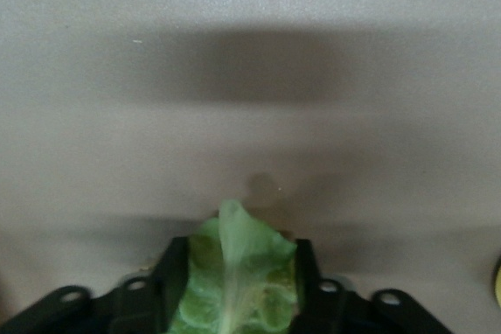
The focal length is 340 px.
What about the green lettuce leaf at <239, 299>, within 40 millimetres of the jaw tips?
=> yes
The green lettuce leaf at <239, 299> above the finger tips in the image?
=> no
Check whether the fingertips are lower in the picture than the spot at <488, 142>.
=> yes
